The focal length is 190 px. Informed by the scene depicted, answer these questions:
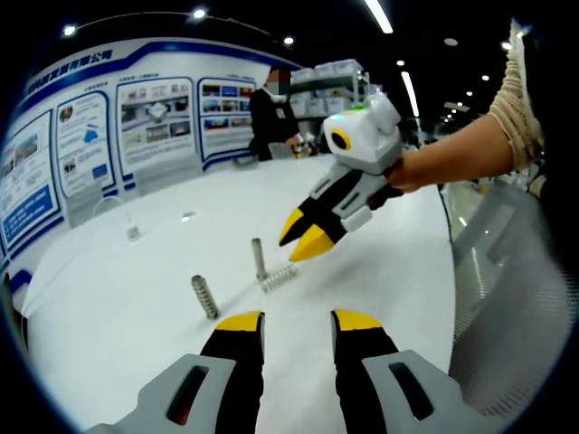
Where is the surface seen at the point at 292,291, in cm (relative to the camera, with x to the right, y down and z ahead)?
(-0.1, 8.5, 22.4)

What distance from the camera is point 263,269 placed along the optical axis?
0.243m

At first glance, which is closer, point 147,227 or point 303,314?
point 303,314

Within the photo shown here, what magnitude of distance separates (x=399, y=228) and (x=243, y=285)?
313 millimetres

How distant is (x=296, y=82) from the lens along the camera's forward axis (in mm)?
2318

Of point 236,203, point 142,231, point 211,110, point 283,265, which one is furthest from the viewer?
point 211,110

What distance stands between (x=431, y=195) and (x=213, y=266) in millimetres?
683

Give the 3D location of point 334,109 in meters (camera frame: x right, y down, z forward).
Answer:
(0.559, -1.537, 2.276)

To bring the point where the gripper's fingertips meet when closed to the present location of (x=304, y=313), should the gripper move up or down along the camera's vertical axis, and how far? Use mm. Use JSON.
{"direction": "down", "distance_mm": 41}

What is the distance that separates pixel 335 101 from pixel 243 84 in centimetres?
130.3

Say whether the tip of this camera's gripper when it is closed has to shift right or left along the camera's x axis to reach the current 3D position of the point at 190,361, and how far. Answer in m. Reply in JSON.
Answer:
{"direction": "left", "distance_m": 0.042}

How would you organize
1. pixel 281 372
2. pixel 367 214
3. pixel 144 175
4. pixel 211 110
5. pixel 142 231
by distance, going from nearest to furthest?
pixel 281 372 < pixel 367 214 < pixel 142 231 < pixel 144 175 < pixel 211 110

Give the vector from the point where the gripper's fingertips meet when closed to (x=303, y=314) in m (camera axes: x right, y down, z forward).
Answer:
(0.007, 0.041, 0.075)

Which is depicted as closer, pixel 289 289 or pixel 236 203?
pixel 289 289

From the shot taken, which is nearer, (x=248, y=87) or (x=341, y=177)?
(x=341, y=177)

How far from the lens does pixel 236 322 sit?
8.7cm

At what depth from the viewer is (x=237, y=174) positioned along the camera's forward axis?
0.960m

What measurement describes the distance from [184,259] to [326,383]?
28.2cm

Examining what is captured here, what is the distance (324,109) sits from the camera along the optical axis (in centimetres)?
235.2

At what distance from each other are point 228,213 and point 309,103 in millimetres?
2651

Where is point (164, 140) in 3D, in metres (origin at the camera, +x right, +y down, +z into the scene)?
(-1.388, -0.873, 1.586)

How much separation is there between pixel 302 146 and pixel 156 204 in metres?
1.207

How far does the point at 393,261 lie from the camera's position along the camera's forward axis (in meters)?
0.259

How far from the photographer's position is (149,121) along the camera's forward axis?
137.2 cm

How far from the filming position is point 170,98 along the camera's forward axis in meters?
1.449

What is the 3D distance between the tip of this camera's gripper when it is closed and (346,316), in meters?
0.034

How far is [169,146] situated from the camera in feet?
5.456
